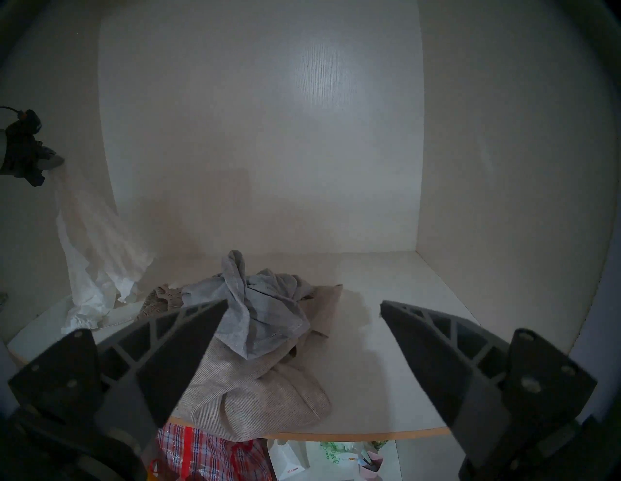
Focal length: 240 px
Of the spot at pixel <256, 56> and the spot at pixel <410, 351>, which is a longer way from the camera?
Answer:
The more distant is the spot at pixel <256, 56>.
Kindly provide the distance between the spot at pixel <372, 424> and the spot at pixel <256, 56>. Give it in m.
Answer:
I get 0.770 m.
Taking depth into account, what's the distance between the spot at pixel <405, 148> and the spot at pixel <232, 228> (m)?
Answer:
0.541 m
From this vantage point, how far off is the spot at pixel <232, 228> (m)?
Answer:
Somewhere near 0.710 m.
Does the camera see the spot at pixel <372, 424> at a greater distance than the spot at pixel <405, 148>?
Answer:
no
